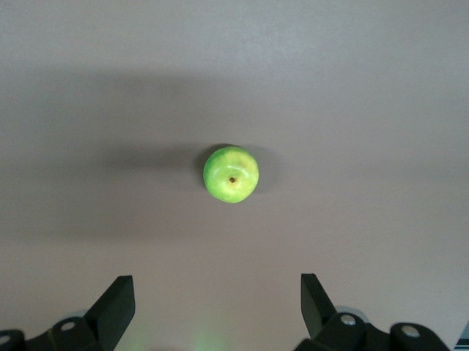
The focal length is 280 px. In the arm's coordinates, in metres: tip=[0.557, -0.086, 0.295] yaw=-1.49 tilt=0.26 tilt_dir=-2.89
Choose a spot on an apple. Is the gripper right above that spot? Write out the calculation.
Apple: pixel (231, 168)
Where the gripper would land: (218, 150)
Offset right in the image ≈ 0.018 m
Offset up in the image ≈ -0.020 m
Image right, in the arm's axes = (cos(yaw), sin(yaw)) = (cos(-1.49), sin(-1.49)) = (0.081, -0.997)
Image up, in the arm's axes = (-sin(yaw), cos(yaw)) = (0.997, 0.081)
Move = offset right × image right + offset up × image up = 0.018 × (0.081, -0.997) + (-0.020) × (0.997, 0.081) = (-0.018, -0.020) m
Goal = tip + move = (0.557, -0.086) + (-0.018, -0.020) = (0.539, -0.106) m
Distance to move = √((-0.018)² + (-0.020)²) = 0.027 m
Lined up (within 0.02 m)? 0.027 ≥ 0.02, so no
